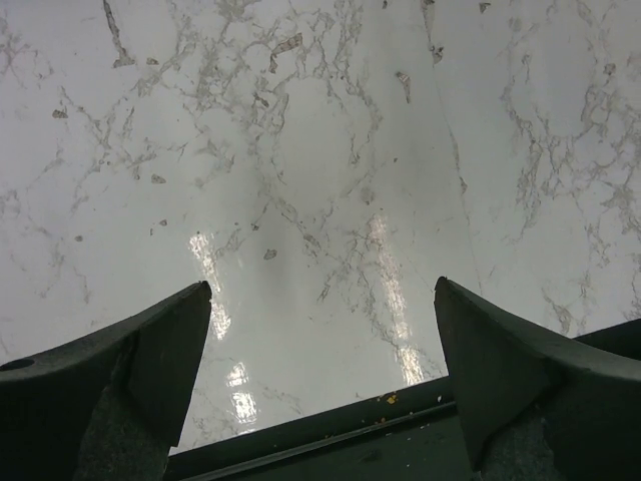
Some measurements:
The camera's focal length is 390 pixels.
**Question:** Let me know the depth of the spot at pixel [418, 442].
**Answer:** 13.3 inches

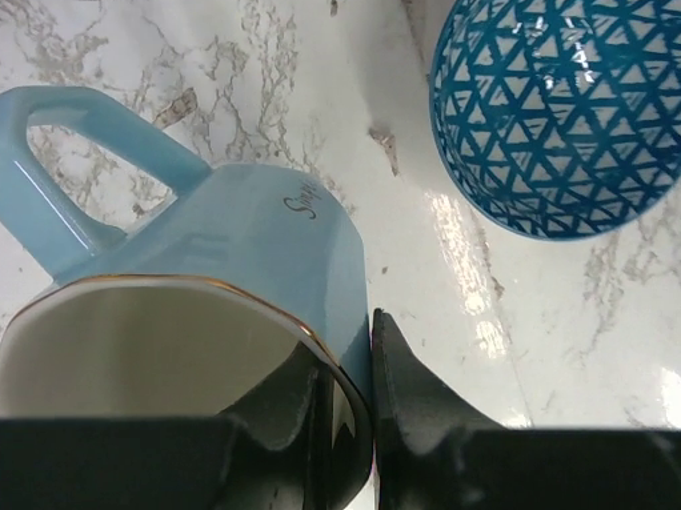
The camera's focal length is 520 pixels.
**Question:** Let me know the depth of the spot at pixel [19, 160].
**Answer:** 4.0 inches

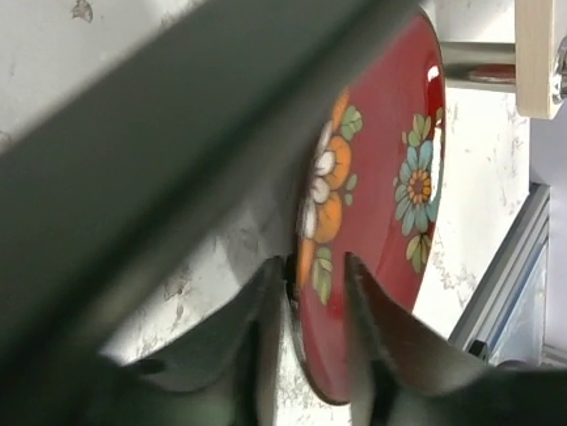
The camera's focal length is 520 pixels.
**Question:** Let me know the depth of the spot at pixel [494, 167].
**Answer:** 15.2 inches

